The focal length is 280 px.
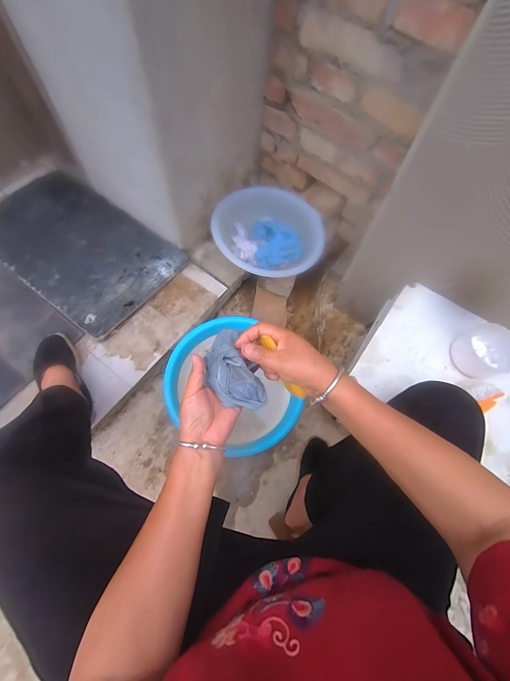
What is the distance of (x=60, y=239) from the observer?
82.0 cm

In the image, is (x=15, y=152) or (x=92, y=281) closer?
(x=92, y=281)

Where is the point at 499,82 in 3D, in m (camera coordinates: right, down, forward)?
(0.375, -0.396, 0.410)

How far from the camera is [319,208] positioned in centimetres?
88.4

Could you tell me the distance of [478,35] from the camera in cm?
38.7

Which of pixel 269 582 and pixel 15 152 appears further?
pixel 15 152

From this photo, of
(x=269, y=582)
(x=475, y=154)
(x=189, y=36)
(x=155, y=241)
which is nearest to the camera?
(x=269, y=582)

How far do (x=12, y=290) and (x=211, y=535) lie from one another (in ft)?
2.574

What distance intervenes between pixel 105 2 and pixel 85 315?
1.948 ft

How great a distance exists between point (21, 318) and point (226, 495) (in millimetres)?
681

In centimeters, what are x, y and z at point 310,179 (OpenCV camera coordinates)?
(17.0, -49.2, 83.5)

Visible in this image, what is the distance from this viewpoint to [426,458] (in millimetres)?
288

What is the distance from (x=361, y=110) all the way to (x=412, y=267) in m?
0.378

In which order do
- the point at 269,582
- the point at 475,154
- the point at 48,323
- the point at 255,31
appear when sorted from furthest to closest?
the point at 48,323 > the point at 255,31 > the point at 475,154 > the point at 269,582

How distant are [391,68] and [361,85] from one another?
65mm

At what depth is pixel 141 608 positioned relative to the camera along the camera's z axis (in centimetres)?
27.8

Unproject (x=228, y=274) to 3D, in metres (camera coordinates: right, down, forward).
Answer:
(-0.079, -0.202, 0.848)

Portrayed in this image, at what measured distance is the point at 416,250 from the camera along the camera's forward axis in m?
0.659

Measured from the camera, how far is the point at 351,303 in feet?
2.910

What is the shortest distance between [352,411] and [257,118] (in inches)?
31.24

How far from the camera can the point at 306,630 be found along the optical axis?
0.849 feet

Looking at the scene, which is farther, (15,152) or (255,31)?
(15,152)

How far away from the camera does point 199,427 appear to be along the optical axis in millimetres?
370
